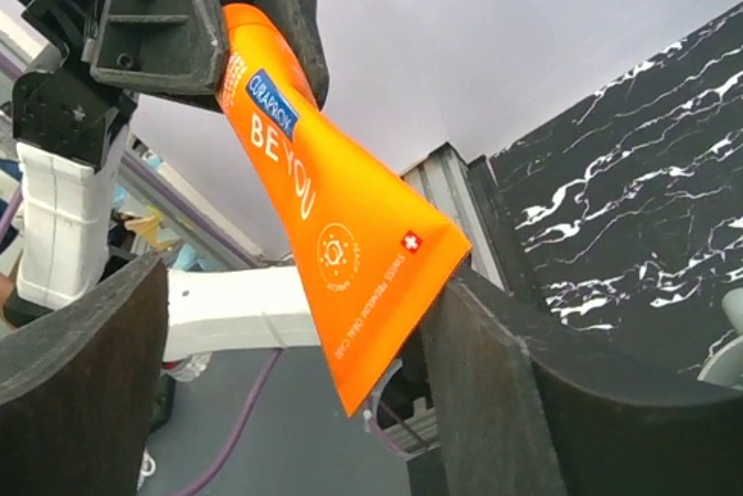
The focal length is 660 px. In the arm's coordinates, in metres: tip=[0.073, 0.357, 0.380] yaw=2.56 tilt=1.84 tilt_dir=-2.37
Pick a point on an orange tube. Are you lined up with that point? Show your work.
Orange tube: at (380, 249)
Spot straight below the gripper: (289, 278)
Gap right in the picture ≈ 0.026 m
Gap up in the picture ≈ -0.016 m (measured in the arm's xy plane; from this camera angle, the point appears above the landing spot)
Picture right, in the arm's axes = (cos(yaw), sin(yaw)) = (cos(2.56), sin(2.56)) = (-0.836, 0.549)
Picture up, in the arm's axes = (-sin(yaw), cos(yaw)) = (-0.549, -0.836)
Move = gap right · picture right + gap up · picture up = 0.026 · (-0.836, 0.549) + (-0.016) · (-0.549, -0.836) = (-0.013, 0.028) m
Target = tip + move = (0.073, 0.357) + (-0.013, 0.028) = (0.060, 0.385) m
Length of the move = √((-0.013)² + 0.028²) = 0.031 m
Lined up (within 0.02 m)? 0.031 ≥ 0.02, so no
